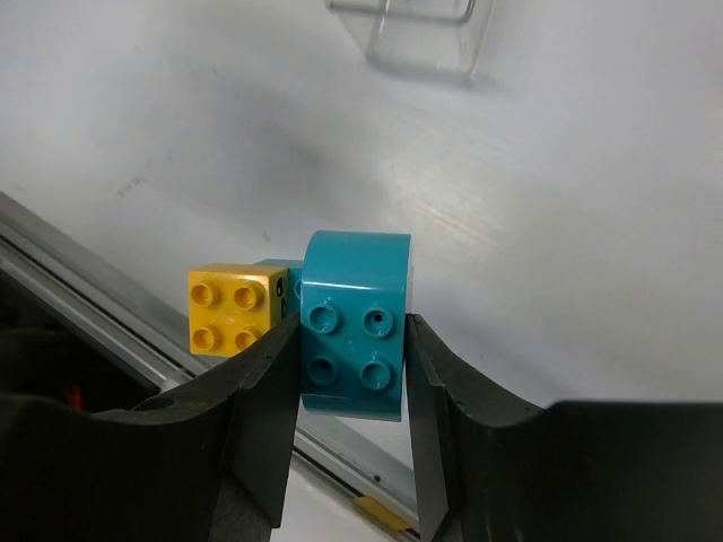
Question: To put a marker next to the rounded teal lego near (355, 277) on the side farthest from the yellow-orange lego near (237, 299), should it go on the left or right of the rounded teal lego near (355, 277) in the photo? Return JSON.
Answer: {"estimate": "right"}

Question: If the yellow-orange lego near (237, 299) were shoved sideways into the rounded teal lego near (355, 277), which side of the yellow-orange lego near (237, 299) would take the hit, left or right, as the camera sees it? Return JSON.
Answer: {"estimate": "right"}

